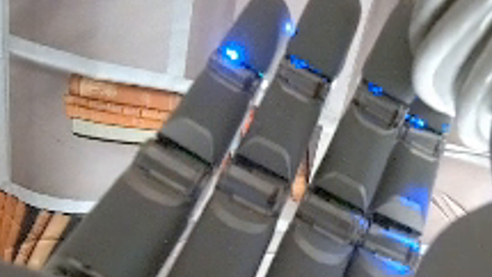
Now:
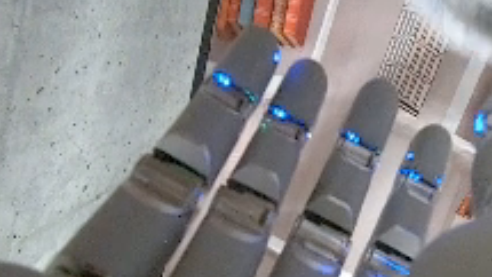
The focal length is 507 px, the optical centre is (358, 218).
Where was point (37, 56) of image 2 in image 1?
out of view
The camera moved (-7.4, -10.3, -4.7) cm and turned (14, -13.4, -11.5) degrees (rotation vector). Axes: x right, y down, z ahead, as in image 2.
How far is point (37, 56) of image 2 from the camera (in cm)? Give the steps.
Match in image 1: out of view, so can't triangulate
Depth by eye ≈ 50.5 cm
